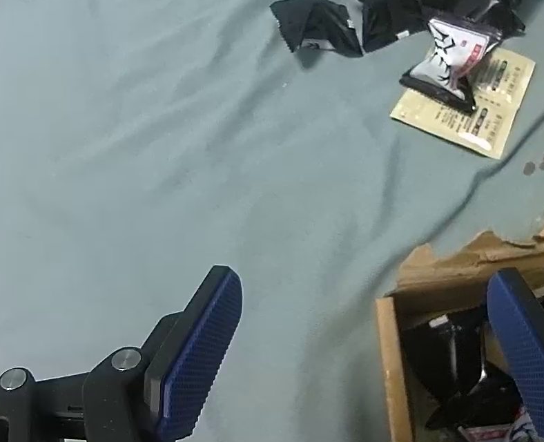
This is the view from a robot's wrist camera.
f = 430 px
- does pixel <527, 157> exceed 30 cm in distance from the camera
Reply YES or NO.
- NO
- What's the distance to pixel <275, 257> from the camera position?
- 25.3 cm
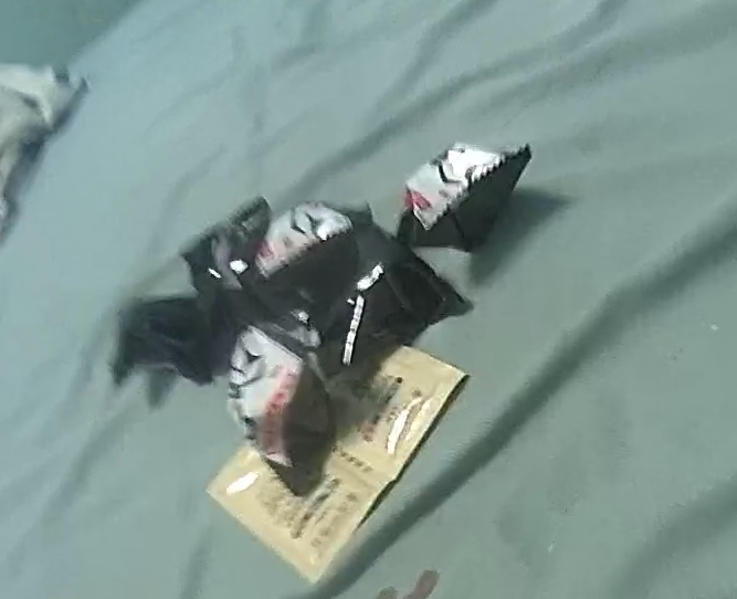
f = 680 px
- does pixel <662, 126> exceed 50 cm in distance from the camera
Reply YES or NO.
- NO
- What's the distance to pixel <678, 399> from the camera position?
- 19.9 cm
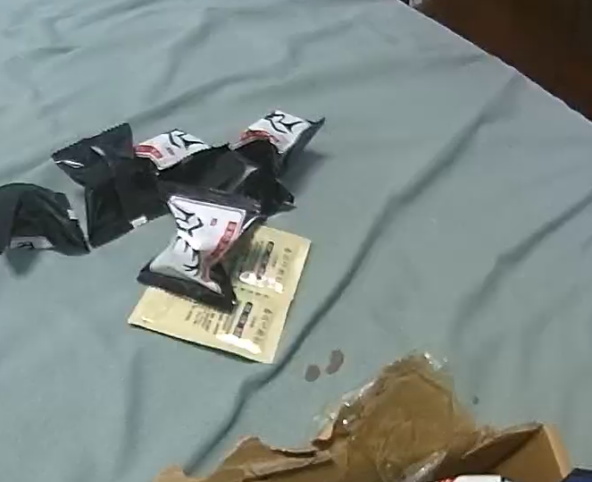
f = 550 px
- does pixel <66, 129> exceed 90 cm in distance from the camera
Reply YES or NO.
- NO
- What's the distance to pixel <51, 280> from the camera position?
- 28.0 cm
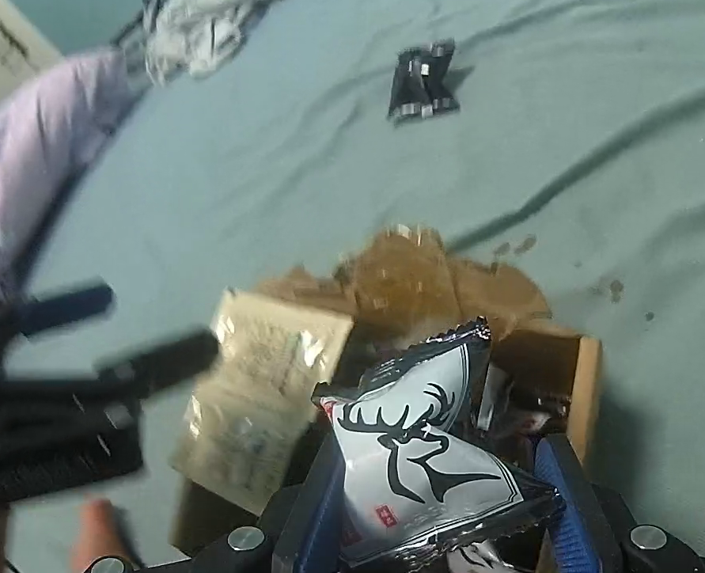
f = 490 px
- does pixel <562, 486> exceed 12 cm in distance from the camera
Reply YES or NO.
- NO
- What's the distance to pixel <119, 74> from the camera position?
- 77.9 cm
